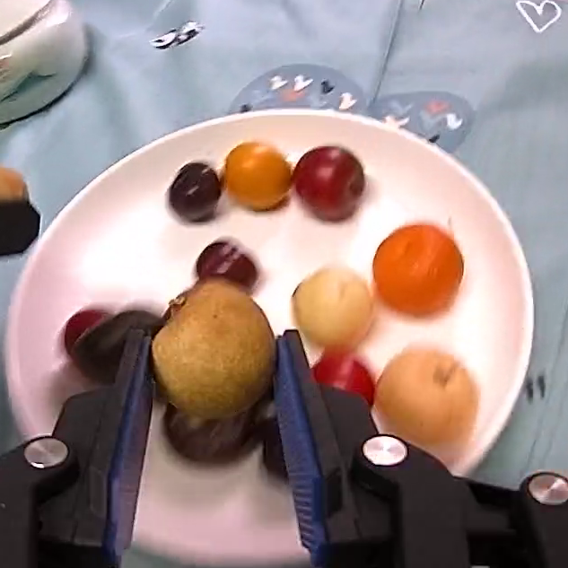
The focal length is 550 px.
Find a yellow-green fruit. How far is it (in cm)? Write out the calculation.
Position in the image: (212, 353)
Edge pixels: (178, 407), (254, 303)
Span in pixels = √((254 − 178)² + (407 − 303)²) = 129 px
True span ≈ 2.7 cm
Distance from the camera = focal length × true span / span in pixels = 550 × 2.7 / 129 = 11.5 cm
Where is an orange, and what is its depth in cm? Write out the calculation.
Position in the image: (415, 264)
Edge pixels: (403, 312), (432, 225)
Span in pixels = √((432 − 403)² + (312 − 225)²) = 92 px
True span ≈ 4.2 cm
Distance from the camera = focal length × true span / span in pixels = 550 × 4.2 / 92 = 25.1 cm
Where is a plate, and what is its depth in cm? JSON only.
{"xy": [117, 248], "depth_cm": 31.5}
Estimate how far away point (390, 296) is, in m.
0.239
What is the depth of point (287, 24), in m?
0.447
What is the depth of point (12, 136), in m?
0.417
